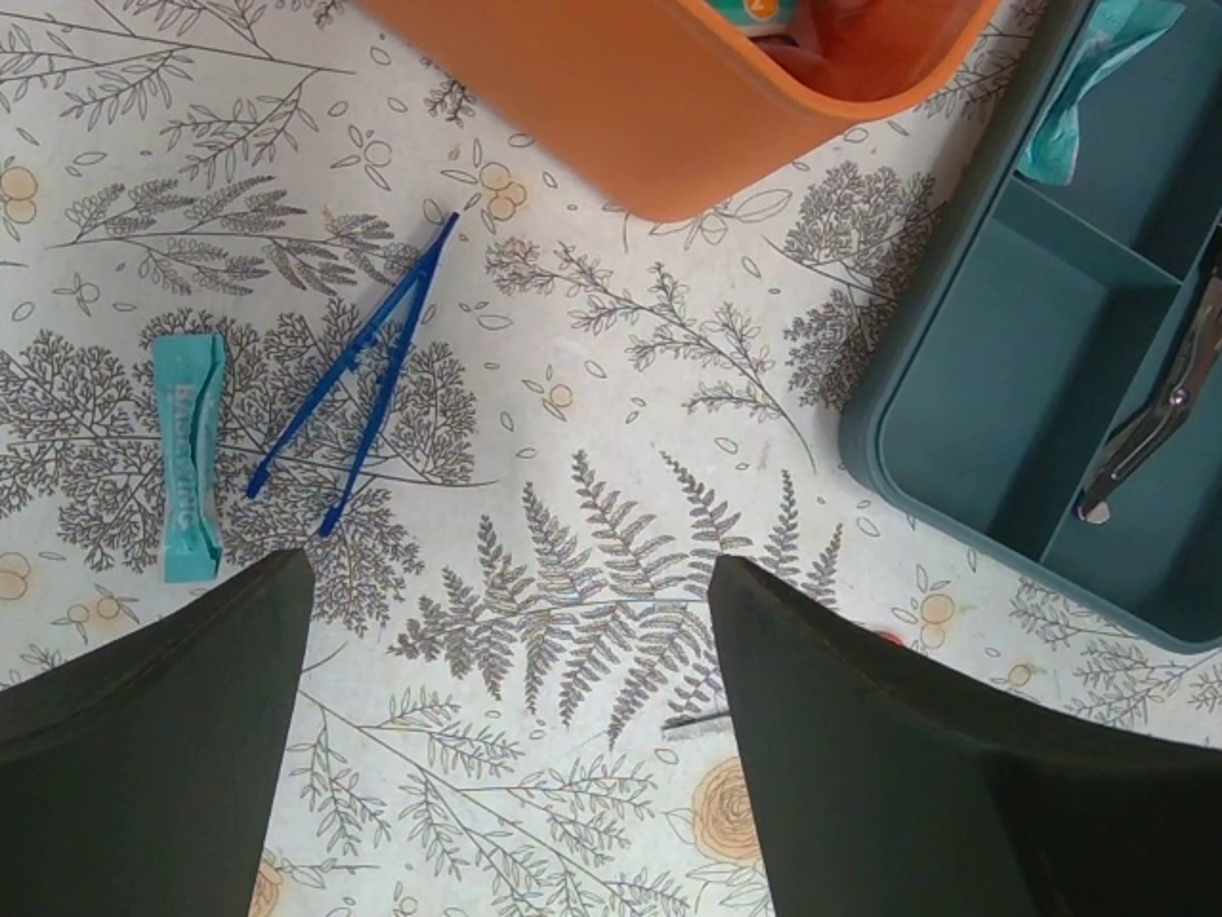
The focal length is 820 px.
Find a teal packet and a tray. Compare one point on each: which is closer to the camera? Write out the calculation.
Teal packet: pixel (186, 354), depth ≈ 25.0 cm
Tray: pixel (1018, 363), depth ≈ 28.5 cm
Compare the depths: 25.0 < 28.5
Closer to the camera: teal packet
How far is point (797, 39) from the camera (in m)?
0.226
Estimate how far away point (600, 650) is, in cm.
27.7
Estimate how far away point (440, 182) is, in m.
0.257
